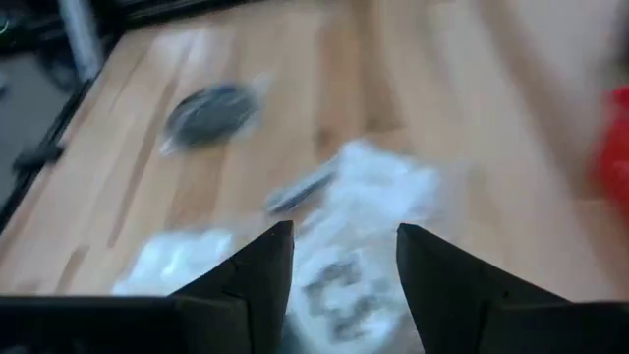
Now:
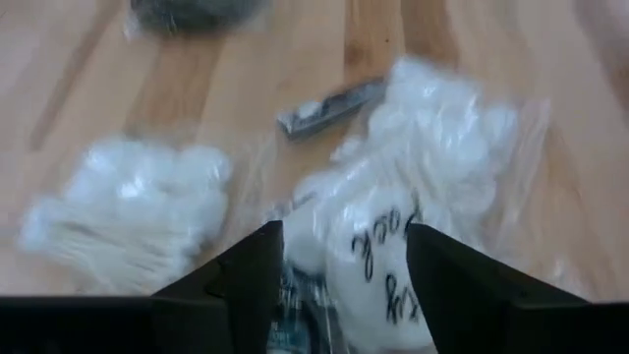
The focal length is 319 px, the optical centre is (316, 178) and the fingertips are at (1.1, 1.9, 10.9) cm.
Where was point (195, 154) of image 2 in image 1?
[211, 235]
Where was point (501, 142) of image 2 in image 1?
[425, 199]
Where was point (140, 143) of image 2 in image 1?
[175, 234]
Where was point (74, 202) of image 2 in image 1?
[135, 283]
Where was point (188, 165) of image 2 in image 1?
[206, 244]
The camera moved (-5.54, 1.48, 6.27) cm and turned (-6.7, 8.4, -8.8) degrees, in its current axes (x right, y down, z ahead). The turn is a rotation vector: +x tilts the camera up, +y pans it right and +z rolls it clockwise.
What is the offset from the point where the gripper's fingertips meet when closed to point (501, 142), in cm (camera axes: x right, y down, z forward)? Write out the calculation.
In image 1: (425, 199)
Lens distortion: small
With the camera's turn undone = (425, 199) rotated by (6.7, -8.4, 8.8) degrees = (373, 174)
Disparity in x = 373 - 501 = -128 px
Pixels from centre = 373 - 316 = 57 px
Depth = (focal length * move right - pixels from centre * move ahead) / disparity = (319 * (-5.54) - 57 * 6.27) / (-128) = (-1767.26 - 357.39) / (-128) = -2124.65 / (-128) = 16.6 cm
Right of the camera = (x - centre x) * depth / focal length = (501 - 316) * 16.6 / 319 = 9.6 cm
Down from the camera = (y - centre y) * depth / focal length = (142 - 178) * 16.6 / 319 = -1.9 cm
Offset = (right, down, depth) - fingertips = (9.6, -1.9, 16.6) - (1.1, 1.9, 10.9) = (8.5, -3.8, 5.7) cm
Is that point where the fingertips would close? no
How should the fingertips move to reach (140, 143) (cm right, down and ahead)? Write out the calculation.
In image 1: (175, 234)
Lens distortion: small
With the camera's turn undone = (175, 234) rotated by (6.7, -8.4, 8.8) degrees = (112, 172)
Disparity in y = 172 - 143 = 29 px
Pixels from centre = 172 - 178 = -6 px
Depth = (focal length * move down - pixels from centre * move ahead) / disparity = (319 * 1.48 - (-6) * 6.27) / 29 = (472.12 - (-37.62)) / 29 = 509.74 / 29 = 17.6 cm
Right of the camera = (x - centre x) * depth / focal length = (140 - 316) * 17.6 / 319 = -9.7 cm
Down from the camera = (y - centre y) * depth / focal length = (143 - 178) * 17.6 / 319 = -1.9 cm
Offset = (right, down, depth) - fingertips = (-9.7, -1.9, 17.6) - (1.1, 1.9, 10.9) = (-10.8, -3.8, 6.7) cm
Is that point where the fingertips would close? no
